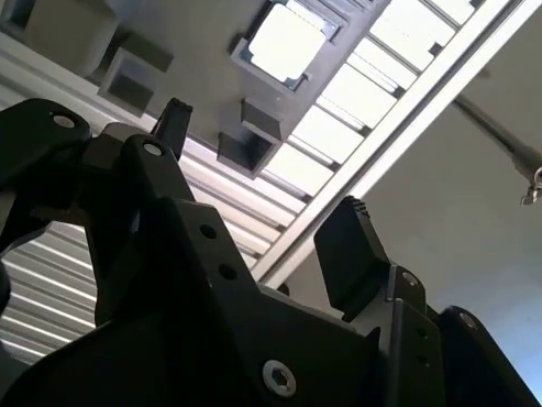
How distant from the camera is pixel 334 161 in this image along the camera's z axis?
1.226 feet

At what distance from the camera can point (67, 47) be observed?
0.168 m

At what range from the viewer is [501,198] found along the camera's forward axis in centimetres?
144.6

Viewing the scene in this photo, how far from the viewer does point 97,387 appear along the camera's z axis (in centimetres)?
5.9

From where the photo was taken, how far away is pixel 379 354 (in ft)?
0.286

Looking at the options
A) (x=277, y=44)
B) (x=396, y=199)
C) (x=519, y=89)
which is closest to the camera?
(x=277, y=44)

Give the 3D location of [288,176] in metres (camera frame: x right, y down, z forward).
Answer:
(0.015, -0.024, 0.378)

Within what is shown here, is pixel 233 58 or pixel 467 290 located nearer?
pixel 233 58

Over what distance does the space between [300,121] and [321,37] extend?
75 millimetres

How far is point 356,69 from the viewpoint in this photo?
33.0 cm

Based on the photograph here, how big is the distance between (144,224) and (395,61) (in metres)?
0.287

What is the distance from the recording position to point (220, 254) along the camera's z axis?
0.262ft

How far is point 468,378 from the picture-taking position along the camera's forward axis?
0.103 meters

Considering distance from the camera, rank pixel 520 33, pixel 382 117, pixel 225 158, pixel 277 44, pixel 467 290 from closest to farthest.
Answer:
pixel 277 44, pixel 225 158, pixel 382 117, pixel 520 33, pixel 467 290

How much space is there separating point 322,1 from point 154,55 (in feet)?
0.399

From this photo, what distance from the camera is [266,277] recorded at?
0.446 meters

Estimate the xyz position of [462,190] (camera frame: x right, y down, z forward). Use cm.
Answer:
(61.4, -4.2, 142.2)

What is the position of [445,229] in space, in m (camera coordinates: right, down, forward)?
(0.594, 0.086, 1.511)

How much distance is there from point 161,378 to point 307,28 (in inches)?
10.50

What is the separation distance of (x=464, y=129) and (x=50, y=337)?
121.0 cm

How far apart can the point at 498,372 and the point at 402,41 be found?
0.273 m

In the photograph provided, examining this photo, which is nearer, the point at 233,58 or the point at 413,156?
the point at 233,58

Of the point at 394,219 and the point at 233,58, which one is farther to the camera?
the point at 394,219
